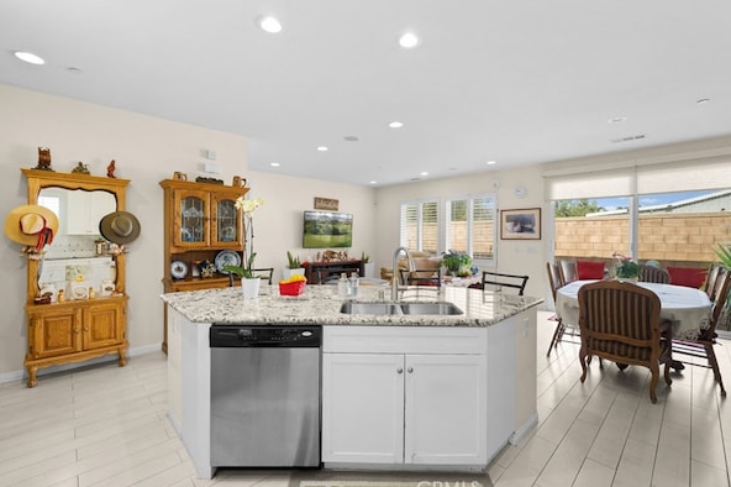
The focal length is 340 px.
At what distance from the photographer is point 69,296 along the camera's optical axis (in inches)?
131

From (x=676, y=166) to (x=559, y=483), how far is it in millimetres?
5001

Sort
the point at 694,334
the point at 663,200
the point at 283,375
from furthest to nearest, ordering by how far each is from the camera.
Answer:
the point at 663,200
the point at 694,334
the point at 283,375

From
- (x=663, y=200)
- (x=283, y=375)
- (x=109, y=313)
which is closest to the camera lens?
(x=283, y=375)

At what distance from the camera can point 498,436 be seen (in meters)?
2.00

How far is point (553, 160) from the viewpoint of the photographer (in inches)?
226

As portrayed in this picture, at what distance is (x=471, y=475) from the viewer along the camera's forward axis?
6.22 feet

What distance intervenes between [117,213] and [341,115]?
255 cm

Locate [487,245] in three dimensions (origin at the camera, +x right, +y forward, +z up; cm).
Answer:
(254, 702, -3)

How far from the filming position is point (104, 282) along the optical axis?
3504 mm

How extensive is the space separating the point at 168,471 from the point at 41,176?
2.87 m

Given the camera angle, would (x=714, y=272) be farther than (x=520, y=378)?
Yes

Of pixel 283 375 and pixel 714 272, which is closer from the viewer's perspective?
pixel 283 375

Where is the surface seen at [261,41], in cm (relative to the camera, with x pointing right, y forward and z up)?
(-71, 229, 138)

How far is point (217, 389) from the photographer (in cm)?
186

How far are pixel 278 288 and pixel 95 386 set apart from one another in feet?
6.37

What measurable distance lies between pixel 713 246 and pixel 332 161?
18.7 ft

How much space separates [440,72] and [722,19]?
1.70 meters

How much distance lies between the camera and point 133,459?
207cm

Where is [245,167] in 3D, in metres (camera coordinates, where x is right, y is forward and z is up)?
(-1.63, 4.58, 1.03)

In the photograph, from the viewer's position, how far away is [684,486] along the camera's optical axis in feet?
5.91

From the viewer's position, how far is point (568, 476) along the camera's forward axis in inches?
74.4

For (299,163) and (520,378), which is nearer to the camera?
(520,378)
